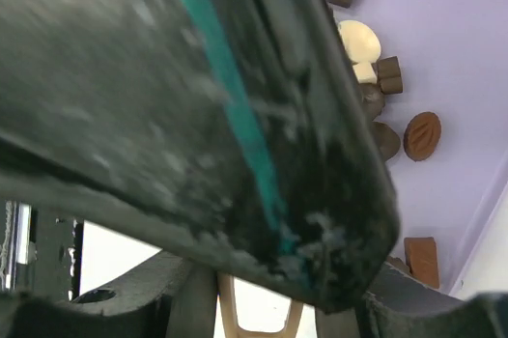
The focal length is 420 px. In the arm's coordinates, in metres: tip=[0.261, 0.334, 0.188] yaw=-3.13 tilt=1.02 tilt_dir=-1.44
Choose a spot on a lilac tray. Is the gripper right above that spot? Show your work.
Lilac tray: pixel (480, 17)
Where the gripper would land: (309, 218)
Error right in the image: about 0.130 m
Error up in the image: about 0.147 m
Image right, in the arm's axes = (cos(yaw), sin(yaw)) = (cos(-3.13), sin(-3.13)) = (-1.000, -0.012)
Image up, in the arm's axes = (-sin(yaw), cos(yaw)) = (0.012, -1.000)
Move = error right * image right + error up * image up = 0.130 * (-1.000, -0.012) + 0.147 * (0.012, -1.000) = (-0.128, -0.149) m
New position = tip + move = (0.261, 0.334) + (-0.128, -0.149) = (0.133, 0.185) m
Length of the move = sqrt((-0.128)^2 + (-0.149)^2) = 0.196 m
Lined up (within 0.02 m)? 0.196 >= 0.02, so no
